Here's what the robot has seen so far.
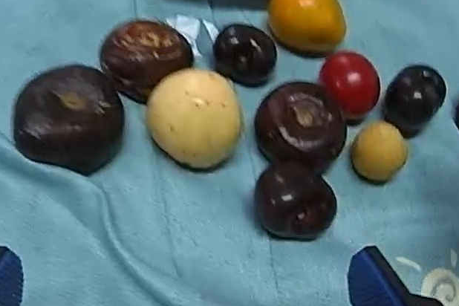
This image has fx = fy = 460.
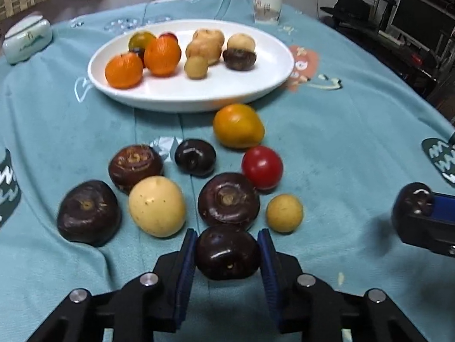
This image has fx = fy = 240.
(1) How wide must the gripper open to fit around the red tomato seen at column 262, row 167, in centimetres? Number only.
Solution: 2.8
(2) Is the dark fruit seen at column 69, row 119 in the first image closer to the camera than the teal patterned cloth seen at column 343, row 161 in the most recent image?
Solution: Yes
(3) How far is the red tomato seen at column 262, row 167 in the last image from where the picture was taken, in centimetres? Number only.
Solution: 16.2
